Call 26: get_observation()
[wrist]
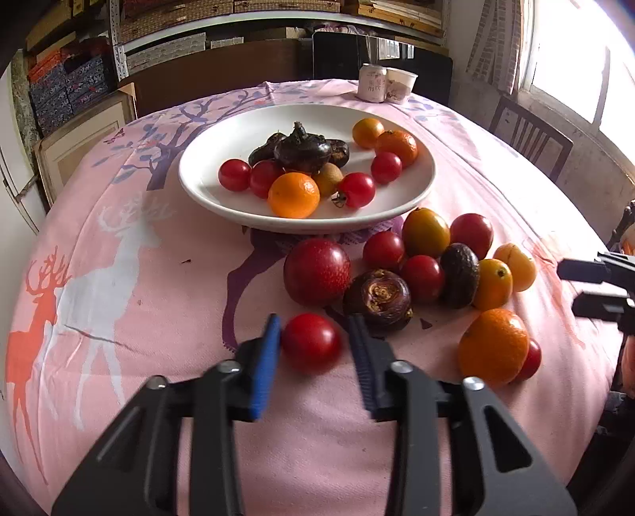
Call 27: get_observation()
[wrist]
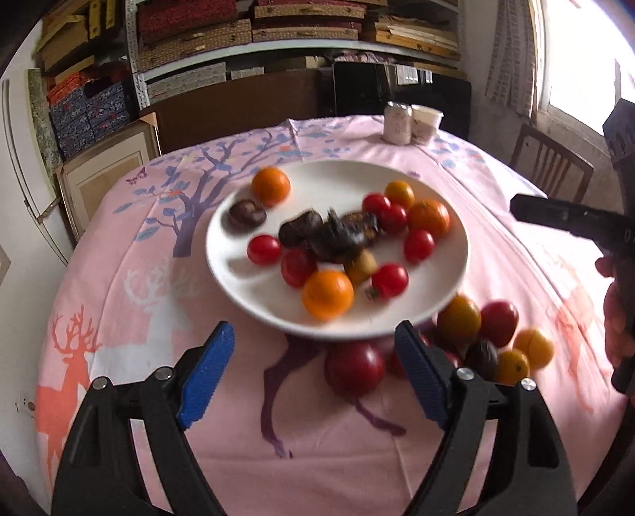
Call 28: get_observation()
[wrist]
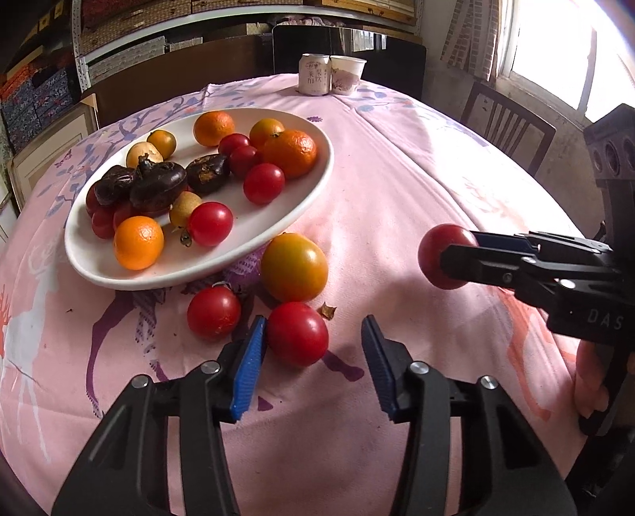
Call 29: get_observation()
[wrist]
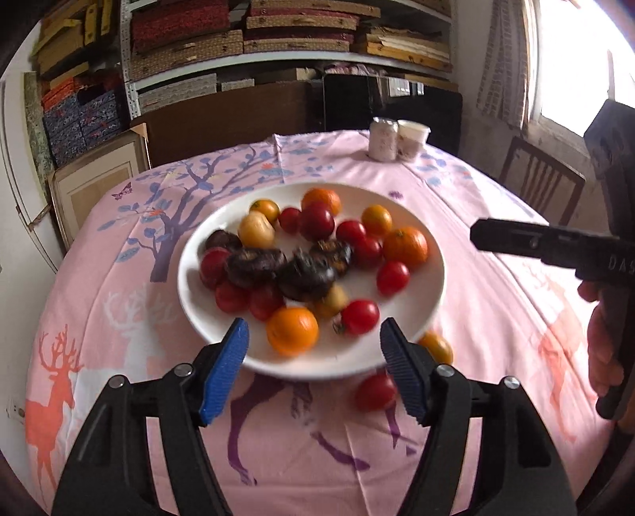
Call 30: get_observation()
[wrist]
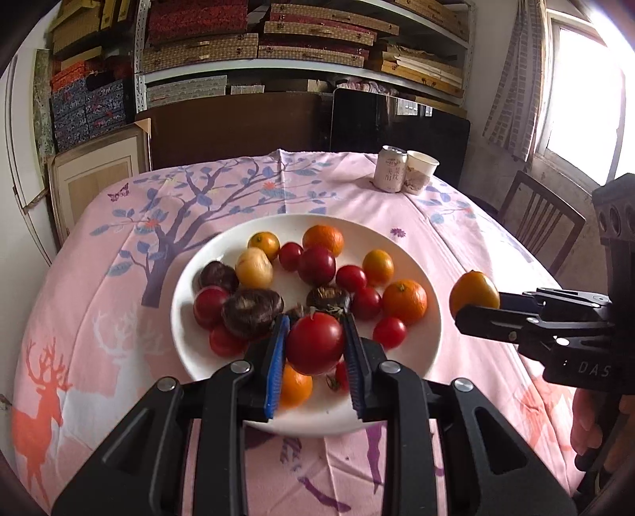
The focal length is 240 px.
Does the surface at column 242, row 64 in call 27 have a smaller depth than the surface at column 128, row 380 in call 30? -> no
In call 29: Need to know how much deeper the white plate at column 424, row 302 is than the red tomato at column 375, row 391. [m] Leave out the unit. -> 0.048
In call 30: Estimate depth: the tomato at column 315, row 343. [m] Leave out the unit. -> 0.101
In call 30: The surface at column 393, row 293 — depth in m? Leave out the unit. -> 0.218
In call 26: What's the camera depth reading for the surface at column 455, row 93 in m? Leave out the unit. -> 1.159
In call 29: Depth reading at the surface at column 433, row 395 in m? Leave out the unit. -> 0.065
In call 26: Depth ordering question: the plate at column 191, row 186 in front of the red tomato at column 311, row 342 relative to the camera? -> no
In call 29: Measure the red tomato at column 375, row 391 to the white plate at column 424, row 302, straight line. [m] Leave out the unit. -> 0.088
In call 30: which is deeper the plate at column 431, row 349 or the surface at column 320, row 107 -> surface at column 320, row 107
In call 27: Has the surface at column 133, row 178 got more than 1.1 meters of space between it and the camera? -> no
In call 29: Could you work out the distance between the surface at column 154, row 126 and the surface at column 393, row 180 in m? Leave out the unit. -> 1.102
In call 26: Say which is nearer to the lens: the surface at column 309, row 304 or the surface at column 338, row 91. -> surface at column 309, row 304
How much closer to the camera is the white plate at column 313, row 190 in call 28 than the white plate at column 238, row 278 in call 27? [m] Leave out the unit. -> 0.054
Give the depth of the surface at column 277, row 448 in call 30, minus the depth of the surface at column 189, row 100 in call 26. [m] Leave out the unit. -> -0.707
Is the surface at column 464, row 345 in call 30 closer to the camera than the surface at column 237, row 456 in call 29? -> no
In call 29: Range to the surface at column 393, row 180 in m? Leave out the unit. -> 0.414
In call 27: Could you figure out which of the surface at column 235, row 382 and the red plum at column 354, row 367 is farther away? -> surface at column 235, row 382
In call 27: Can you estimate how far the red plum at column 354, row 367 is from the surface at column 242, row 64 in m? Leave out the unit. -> 1.358
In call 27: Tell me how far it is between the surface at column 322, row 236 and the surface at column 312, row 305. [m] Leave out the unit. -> 0.051
